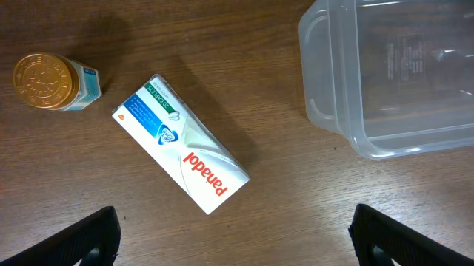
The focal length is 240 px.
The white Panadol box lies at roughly 20.4 centimetres from the camera.
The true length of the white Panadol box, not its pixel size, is 11.9 centimetres.
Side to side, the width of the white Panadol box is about 5.0 centimetres.
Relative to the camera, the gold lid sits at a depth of 16.5 centimetres.
